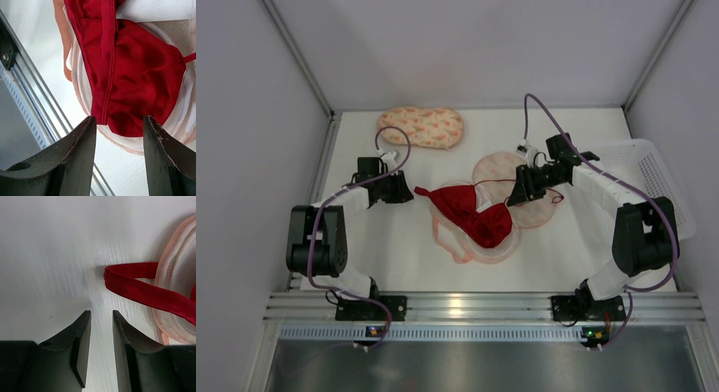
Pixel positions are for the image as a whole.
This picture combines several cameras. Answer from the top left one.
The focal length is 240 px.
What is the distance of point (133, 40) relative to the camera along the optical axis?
20.6 cm

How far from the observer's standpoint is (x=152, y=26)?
0.21 m

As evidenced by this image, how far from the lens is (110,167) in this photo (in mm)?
353

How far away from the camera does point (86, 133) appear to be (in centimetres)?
11.4

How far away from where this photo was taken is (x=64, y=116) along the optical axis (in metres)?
0.42

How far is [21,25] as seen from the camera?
1.509 feet

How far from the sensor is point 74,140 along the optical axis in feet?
0.34

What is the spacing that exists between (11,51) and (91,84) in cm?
28.5

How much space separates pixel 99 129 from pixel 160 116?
0.413 feet

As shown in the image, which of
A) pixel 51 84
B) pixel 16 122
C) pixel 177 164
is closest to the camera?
pixel 177 164

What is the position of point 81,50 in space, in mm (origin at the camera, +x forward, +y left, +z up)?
(268, 18, 53)

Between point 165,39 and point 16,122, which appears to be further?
point 16,122

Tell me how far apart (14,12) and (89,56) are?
0.28 metres

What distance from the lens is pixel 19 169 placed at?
73 mm

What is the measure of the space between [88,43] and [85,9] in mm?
35

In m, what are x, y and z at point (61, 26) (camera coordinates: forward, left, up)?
(0.343, 0.052, 0.101)

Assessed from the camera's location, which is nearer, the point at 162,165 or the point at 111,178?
the point at 162,165
